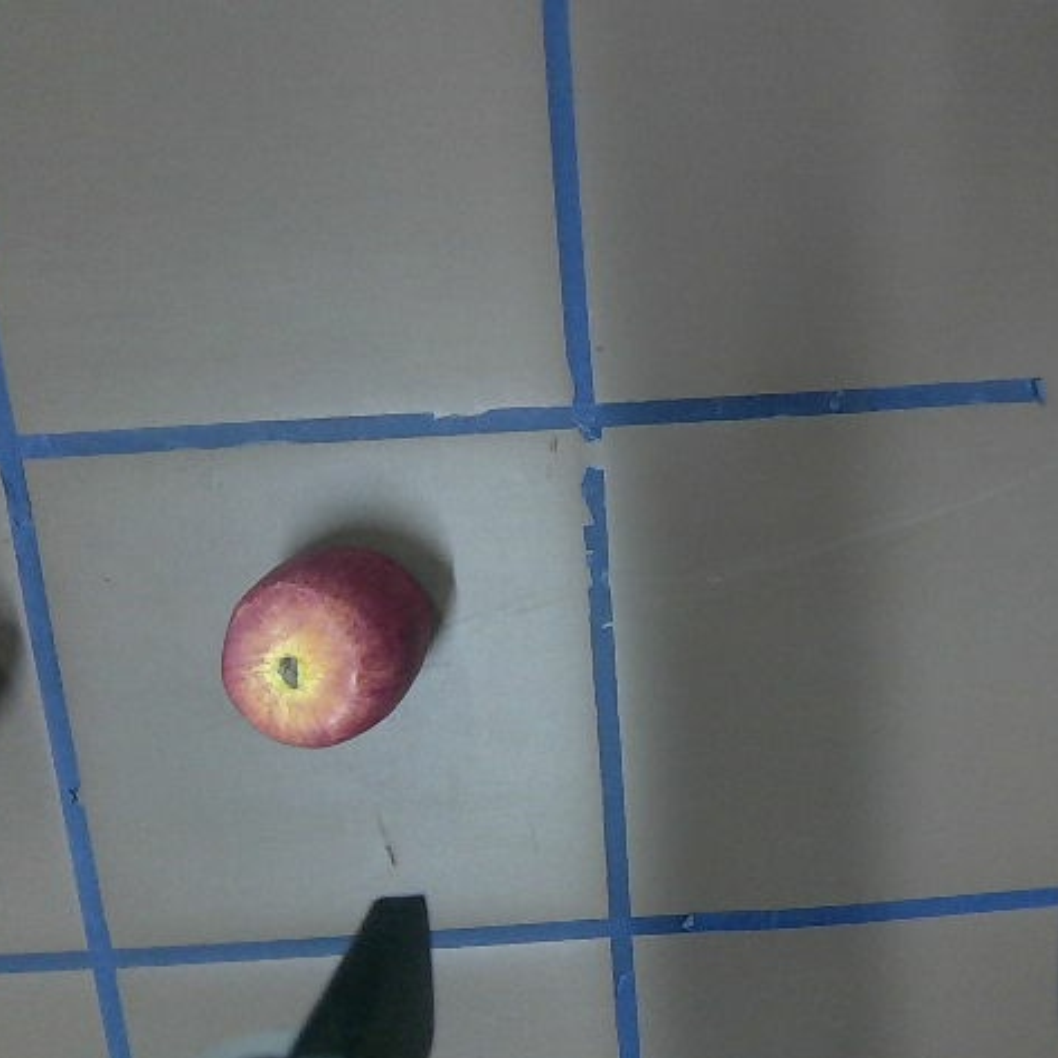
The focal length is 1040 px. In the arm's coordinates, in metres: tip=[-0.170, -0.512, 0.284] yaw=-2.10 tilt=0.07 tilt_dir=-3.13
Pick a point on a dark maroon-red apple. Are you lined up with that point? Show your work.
Dark maroon-red apple: pixel (327, 636)
Where the gripper would land: (667, 557)
Offset right in the image ≈ -0.128 m
Offset up in the image ≈ -0.015 m
Image right, in the arm's axes = (cos(yaw), sin(yaw)) = (cos(-2.10), sin(-2.10)) = (-0.505, -0.863)
Image up, in the arm's axes = (-sin(yaw), cos(yaw)) = (0.863, -0.505)
Move = offset right × image right + offset up × image up = -0.128 × (-0.505, -0.863) + (-0.015) × (0.863, -0.505) = (0.052, 0.118) m
New position = tip + move = (-0.170, -0.512) + (0.052, 0.118) = (-0.118, -0.394) m
Length of the move = √(0.052² + 0.118²) = 0.129 m
Lined up (within 0.02 m)? 0.129 ≥ 0.02, so no
